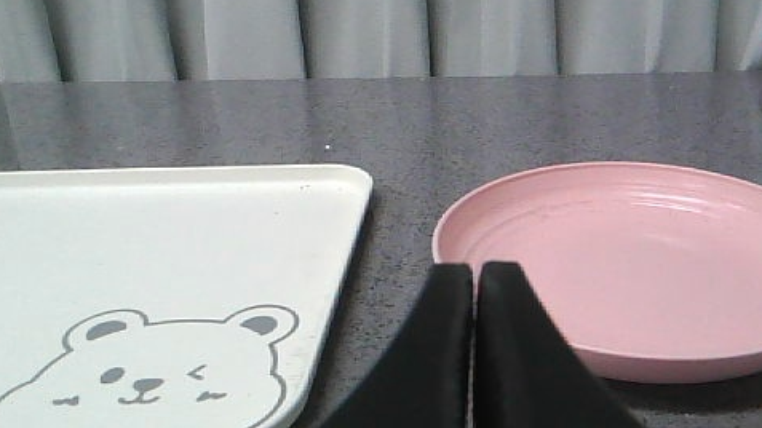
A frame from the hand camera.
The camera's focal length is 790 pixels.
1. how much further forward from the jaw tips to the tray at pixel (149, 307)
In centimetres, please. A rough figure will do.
Around 22 cm
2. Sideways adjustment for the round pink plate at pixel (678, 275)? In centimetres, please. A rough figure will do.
10 cm to the right
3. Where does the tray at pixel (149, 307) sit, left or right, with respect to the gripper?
Left
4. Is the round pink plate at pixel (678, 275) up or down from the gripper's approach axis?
Down
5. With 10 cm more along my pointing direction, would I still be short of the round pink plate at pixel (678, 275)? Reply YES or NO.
YES
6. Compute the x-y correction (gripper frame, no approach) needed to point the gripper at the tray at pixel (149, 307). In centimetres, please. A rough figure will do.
15 cm to the left, then 15 cm down
